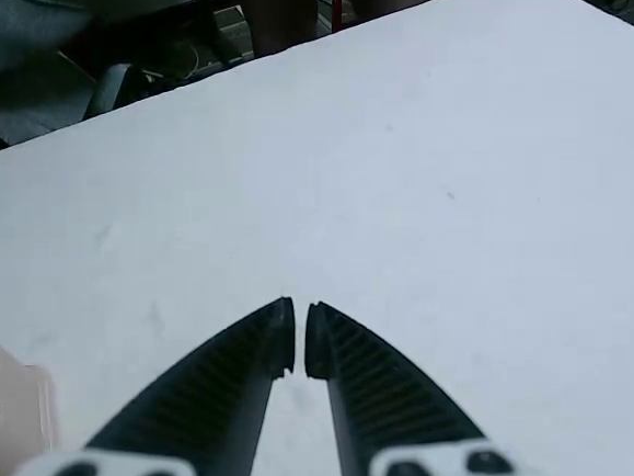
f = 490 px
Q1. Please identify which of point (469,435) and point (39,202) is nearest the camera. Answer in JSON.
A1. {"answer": "point (469,435)"}

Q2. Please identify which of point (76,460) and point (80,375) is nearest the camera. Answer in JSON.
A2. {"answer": "point (76,460)"}

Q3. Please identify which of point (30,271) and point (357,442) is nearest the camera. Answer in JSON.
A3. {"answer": "point (357,442)"}

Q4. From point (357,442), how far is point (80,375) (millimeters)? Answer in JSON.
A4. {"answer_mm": 238}

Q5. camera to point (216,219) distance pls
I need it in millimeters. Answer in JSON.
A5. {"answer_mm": 343}

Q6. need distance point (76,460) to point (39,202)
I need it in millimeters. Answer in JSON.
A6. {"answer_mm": 342}

